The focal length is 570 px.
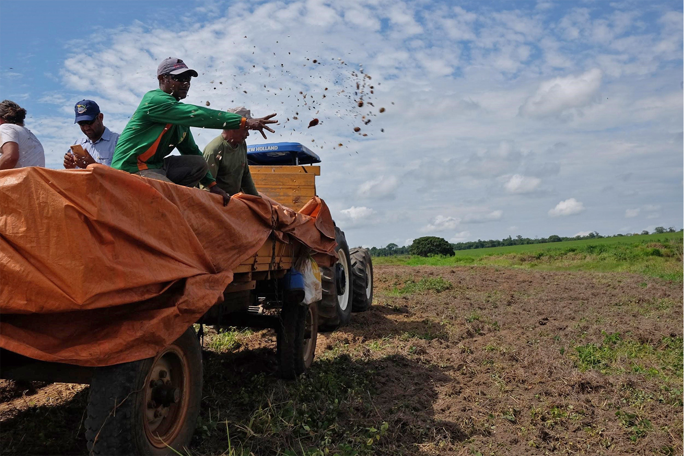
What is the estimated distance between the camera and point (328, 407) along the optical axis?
4.46 meters

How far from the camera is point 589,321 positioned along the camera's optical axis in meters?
9.07

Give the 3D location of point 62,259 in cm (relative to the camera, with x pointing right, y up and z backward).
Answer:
(-121, -14, -246)

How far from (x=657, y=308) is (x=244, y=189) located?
860 centimetres

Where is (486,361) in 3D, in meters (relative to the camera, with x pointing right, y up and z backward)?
(1.60, -1.48, -6.30)

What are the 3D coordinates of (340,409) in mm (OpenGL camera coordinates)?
(-12, -1430, -4465)

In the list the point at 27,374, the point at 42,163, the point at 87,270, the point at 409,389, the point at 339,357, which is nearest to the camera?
the point at 87,270

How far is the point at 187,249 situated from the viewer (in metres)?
3.11

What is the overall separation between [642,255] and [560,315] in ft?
60.0

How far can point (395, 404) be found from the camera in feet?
16.0

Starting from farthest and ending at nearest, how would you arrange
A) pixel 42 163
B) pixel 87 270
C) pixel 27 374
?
pixel 42 163
pixel 27 374
pixel 87 270

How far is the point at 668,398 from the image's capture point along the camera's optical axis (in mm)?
5152

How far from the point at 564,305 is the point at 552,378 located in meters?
5.64

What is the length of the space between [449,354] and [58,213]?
17.2 feet

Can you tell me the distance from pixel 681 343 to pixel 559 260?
66.4 ft

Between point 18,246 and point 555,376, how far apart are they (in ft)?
16.2

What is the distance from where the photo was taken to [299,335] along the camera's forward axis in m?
5.33

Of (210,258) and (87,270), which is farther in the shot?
(210,258)

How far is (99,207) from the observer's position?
254cm

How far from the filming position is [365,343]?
734 cm

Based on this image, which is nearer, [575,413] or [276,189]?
[575,413]

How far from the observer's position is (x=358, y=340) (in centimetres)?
752

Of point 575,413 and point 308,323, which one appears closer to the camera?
point 575,413
